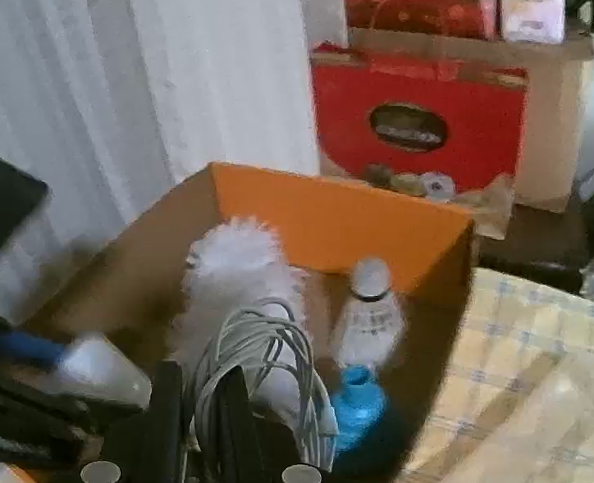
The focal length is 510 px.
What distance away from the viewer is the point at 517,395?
1.119 feet

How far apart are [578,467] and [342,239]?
26.1cm

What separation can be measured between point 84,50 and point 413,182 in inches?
19.80

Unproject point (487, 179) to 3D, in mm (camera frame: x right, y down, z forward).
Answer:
(276, -86, 684)

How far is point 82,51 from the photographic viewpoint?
0.413m

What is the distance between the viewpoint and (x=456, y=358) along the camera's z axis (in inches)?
14.70

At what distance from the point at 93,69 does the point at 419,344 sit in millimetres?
375

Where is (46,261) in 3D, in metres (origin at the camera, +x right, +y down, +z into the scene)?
(-0.274, 0.022, 0.505)

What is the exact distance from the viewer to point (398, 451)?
1.005 ft

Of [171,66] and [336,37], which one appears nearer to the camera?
[171,66]

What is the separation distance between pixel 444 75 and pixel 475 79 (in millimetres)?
43

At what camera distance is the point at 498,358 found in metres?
0.368

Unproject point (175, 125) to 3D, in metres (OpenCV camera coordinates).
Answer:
(-0.115, -0.113, 0.468)

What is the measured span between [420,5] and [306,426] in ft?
2.160

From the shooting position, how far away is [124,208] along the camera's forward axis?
0.534 meters

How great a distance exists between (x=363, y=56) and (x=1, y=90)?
49.4cm

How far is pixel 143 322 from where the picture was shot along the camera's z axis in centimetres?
40.3

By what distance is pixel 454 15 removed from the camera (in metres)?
0.639

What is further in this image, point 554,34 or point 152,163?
point 554,34

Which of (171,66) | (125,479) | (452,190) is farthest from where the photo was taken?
(452,190)

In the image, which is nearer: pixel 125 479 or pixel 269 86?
pixel 125 479

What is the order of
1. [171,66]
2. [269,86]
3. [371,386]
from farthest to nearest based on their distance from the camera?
1. [269,86]
2. [171,66]
3. [371,386]

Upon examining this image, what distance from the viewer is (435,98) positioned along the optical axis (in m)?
0.646
